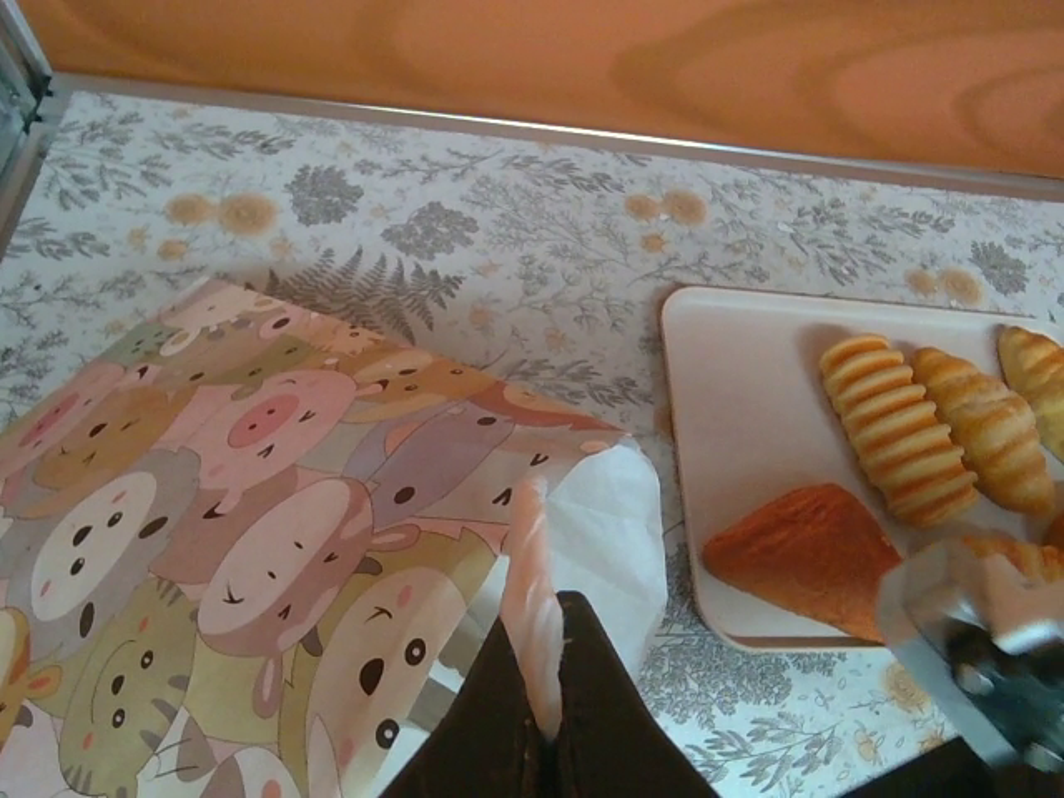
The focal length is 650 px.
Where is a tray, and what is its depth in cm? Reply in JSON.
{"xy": [758, 431], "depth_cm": 47.0}
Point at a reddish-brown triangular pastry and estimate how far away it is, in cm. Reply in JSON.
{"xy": [810, 552], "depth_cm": 38.7}
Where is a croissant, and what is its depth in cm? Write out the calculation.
Position in the image: (988, 416)
Edges: (960, 444), (1028, 405)
Size in the image = sqrt((1028 - 960)^2 + (444 - 405)^2) = 78 px
Actual size ≈ 5.3 cm
Depth = focal length * actual size / size in the image = 650 * 5.3 / 78 = 44.2 cm
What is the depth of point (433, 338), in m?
0.462
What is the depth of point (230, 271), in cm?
45.9
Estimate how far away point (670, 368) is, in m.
0.475
